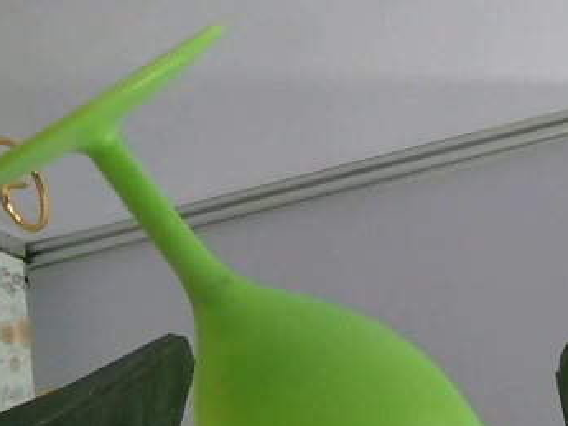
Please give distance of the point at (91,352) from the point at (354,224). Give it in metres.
0.401
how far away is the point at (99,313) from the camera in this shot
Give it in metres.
0.923
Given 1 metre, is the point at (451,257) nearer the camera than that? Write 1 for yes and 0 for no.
1
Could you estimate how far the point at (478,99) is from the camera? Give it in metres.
0.786
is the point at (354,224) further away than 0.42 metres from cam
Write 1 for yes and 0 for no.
1
